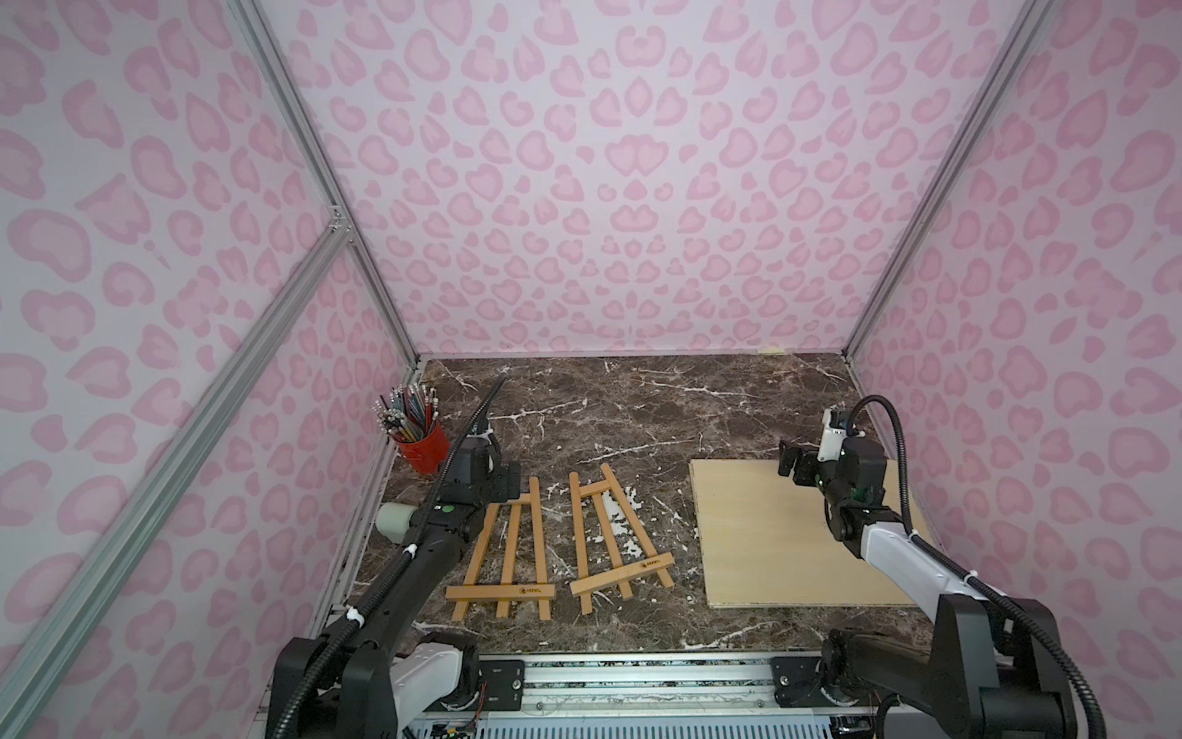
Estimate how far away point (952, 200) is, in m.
0.909
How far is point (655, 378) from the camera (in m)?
1.182
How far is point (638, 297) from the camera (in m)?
1.148
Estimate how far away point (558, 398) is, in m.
1.153
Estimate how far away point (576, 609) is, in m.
0.826
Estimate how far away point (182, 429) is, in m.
0.604
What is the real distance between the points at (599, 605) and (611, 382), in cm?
53.5
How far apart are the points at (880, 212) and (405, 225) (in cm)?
101.5
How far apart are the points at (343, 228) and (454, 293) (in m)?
0.269
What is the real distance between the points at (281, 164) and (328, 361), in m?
0.364
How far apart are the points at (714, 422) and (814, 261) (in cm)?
43.7
